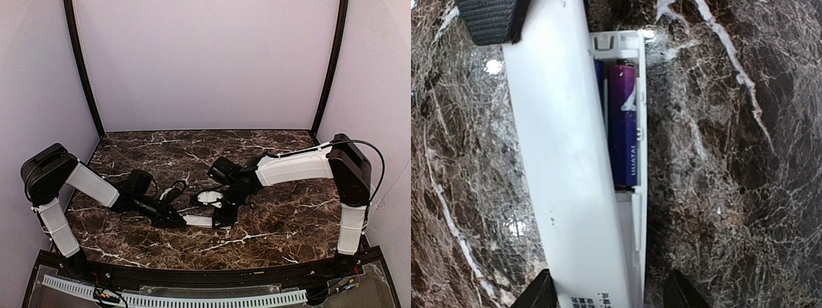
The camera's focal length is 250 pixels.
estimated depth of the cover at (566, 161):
7.3 centimetres
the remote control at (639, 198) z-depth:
8.6 centimetres
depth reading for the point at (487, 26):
6.2 centimetres
